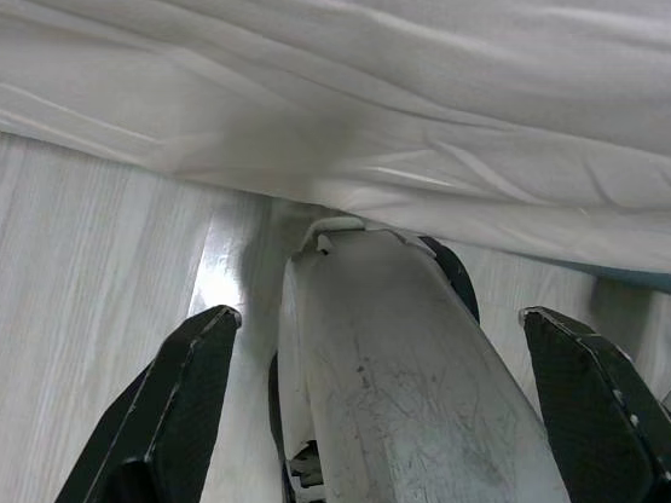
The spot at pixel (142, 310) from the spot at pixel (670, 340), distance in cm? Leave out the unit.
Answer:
58.4
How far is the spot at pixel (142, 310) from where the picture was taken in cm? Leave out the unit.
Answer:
49.7
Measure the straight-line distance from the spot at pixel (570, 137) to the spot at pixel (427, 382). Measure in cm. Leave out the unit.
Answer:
10.8
